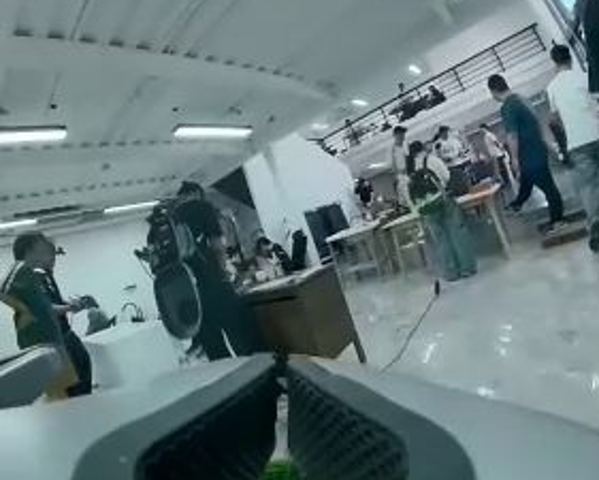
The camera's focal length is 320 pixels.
farther from camera (the point at (135, 220) vs the point at (45, 150)) ... the point at (135, 220)
estimated depth of the point at (269, 71) ... 11.3ft
depth reading for the point at (395, 265) ... 15.4ft
